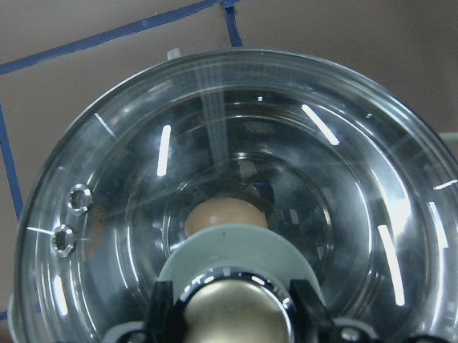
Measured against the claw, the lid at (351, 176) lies right.
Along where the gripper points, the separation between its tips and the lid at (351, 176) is 65 millimeters.
